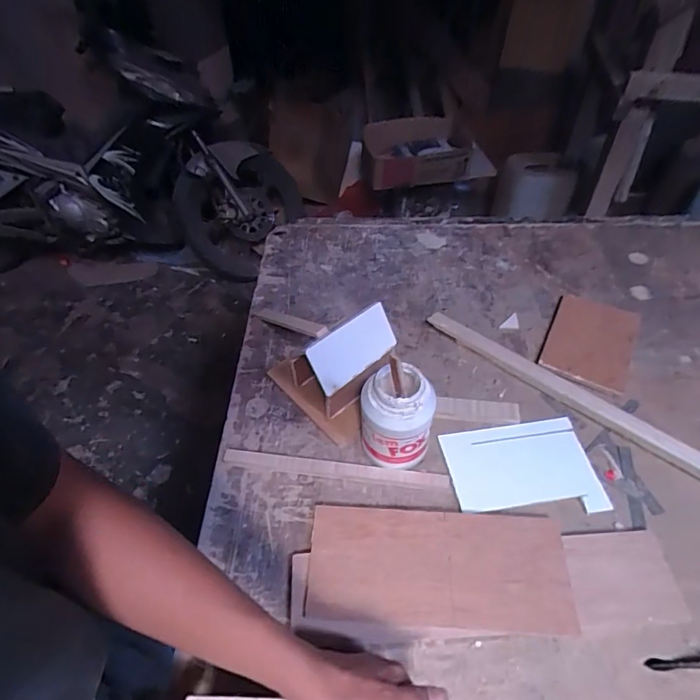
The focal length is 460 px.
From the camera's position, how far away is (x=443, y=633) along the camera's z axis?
53.4cm

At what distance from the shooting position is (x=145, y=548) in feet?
1.146

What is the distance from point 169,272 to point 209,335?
62.9cm

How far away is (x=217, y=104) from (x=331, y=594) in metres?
2.249

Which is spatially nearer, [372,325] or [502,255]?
[372,325]

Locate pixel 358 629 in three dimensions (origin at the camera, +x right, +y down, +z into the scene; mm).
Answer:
(10, 323, 536)

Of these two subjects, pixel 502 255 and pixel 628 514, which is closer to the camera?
pixel 628 514

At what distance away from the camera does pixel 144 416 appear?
69.64 inches

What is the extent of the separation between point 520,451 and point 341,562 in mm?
305

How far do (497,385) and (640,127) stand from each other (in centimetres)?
120.5

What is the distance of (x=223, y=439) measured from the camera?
722mm

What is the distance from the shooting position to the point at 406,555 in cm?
57.6

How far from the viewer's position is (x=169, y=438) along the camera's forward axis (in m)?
1.697

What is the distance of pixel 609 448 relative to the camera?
26.94 inches

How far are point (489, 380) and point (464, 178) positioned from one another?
4.831 feet

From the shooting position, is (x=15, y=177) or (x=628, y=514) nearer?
(x=628, y=514)

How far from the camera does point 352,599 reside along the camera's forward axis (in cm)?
54.8

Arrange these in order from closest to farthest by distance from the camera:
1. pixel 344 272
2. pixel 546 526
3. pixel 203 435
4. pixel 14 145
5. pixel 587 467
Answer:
pixel 546 526 < pixel 587 467 < pixel 344 272 < pixel 203 435 < pixel 14 145

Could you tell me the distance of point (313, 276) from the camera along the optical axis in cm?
95.8

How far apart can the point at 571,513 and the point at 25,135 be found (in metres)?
2.599

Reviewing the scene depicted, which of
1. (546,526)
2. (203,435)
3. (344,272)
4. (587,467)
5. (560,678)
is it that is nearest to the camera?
(560,678)

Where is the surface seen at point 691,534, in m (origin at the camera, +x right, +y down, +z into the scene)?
(0.441, 0.238, 0.598)

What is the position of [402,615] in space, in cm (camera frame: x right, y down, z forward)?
(6.0, 30.8, 53.7)
